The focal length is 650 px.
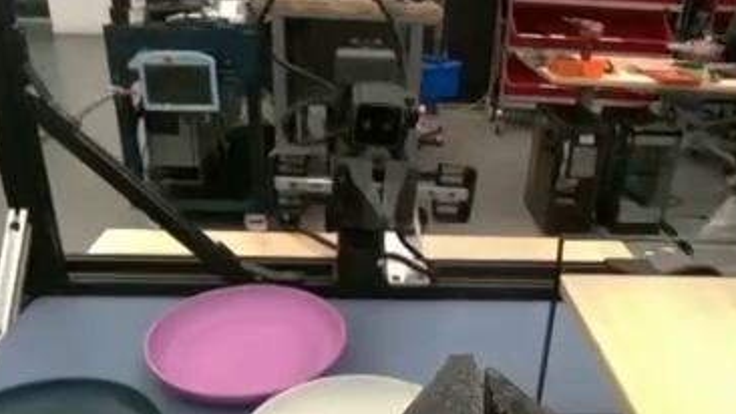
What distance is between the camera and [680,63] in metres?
3.282

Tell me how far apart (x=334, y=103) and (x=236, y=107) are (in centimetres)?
241.0

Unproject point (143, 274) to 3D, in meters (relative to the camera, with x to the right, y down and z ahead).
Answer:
(-0.266, 0.082, 0.787)

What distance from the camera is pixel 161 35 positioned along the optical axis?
8.577 ft

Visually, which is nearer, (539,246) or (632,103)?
(539,246)

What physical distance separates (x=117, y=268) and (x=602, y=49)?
3513 millimetres

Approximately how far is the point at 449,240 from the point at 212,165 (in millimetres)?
2190

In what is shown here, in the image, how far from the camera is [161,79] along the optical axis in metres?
2.621

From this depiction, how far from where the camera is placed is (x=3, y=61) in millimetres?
675

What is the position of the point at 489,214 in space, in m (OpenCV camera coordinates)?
(0.598, 0.038, 3.163)

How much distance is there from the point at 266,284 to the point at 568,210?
8.240 feet

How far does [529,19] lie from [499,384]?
424.4cm

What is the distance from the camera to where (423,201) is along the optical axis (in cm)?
58.5

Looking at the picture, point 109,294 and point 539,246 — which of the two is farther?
point 539,246

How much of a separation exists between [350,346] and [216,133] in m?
2.395

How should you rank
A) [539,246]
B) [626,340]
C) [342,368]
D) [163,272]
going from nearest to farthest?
1. [626,340]
2. [342,368]
3. [163,272]
4. [539,246]

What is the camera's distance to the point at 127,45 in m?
2.648

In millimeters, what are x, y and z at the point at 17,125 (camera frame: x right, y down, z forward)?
(-360, -82, 699)

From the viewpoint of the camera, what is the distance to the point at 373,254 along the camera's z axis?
750 mm

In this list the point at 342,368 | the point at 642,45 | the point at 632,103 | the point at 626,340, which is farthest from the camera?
the point at 642,45

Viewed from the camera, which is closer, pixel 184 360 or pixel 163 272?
pixel 184 360

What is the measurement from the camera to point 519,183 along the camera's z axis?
3.541 meters

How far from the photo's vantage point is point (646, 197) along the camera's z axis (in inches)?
124.70
